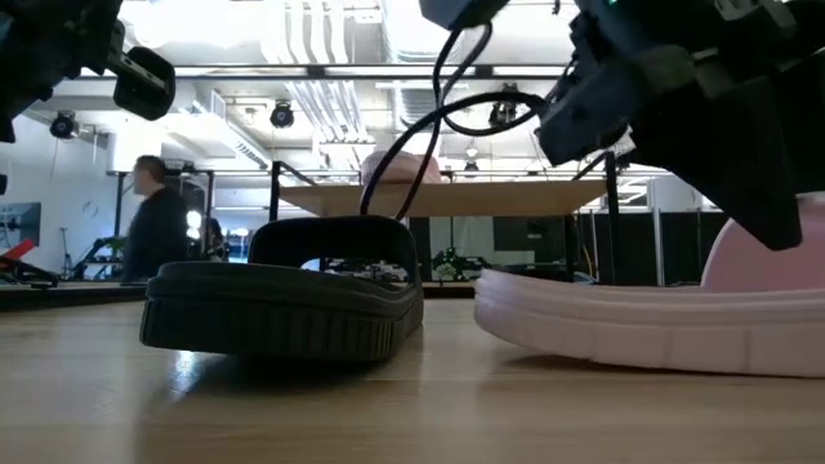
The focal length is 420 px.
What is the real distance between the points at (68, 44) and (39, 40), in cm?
2.0
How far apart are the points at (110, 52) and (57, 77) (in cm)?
5.3
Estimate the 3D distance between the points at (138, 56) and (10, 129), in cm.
13.5
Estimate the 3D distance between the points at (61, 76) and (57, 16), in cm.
6.9
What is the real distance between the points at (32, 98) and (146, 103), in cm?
9.6
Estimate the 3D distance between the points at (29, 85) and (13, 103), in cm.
3.5
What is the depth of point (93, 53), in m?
0.341
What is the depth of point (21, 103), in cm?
38.0
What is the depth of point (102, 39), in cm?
33.6
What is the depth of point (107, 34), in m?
0.335
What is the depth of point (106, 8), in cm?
32.2
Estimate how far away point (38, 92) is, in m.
0.365
